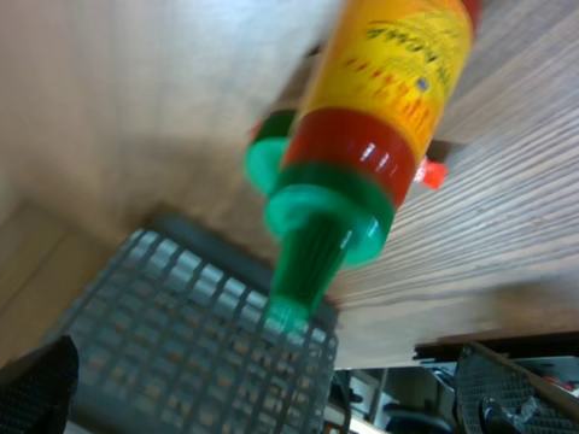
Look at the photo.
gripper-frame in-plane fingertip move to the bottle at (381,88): Right by 3.7 cm; up by 5.6 cm.
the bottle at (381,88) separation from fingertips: 9.0 cm.
